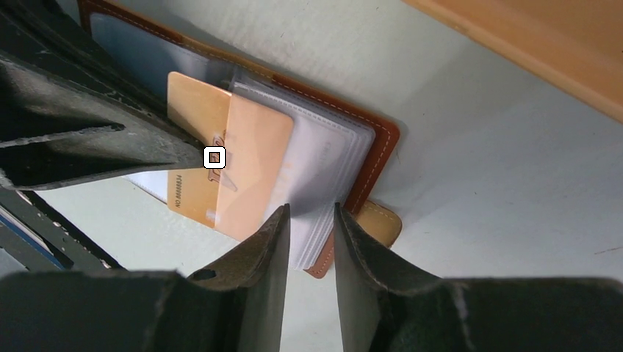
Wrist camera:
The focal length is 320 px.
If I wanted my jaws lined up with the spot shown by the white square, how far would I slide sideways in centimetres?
4.5 left
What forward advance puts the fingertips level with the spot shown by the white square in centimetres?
1.8
